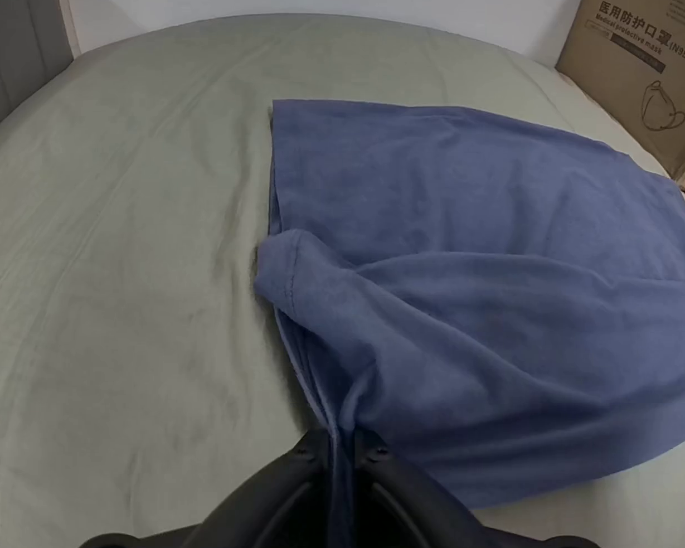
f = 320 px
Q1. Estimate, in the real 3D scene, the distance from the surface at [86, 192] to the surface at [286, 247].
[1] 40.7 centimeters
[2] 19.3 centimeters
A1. [2]

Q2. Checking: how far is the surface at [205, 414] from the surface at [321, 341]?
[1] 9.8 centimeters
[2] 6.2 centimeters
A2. [2]

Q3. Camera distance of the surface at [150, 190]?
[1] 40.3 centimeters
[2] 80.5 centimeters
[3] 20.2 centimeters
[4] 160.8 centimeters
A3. [3]

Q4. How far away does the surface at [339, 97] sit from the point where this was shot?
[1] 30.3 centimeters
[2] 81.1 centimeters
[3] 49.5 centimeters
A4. [1]

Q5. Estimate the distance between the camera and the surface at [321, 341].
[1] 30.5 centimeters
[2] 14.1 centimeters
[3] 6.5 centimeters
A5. [2]

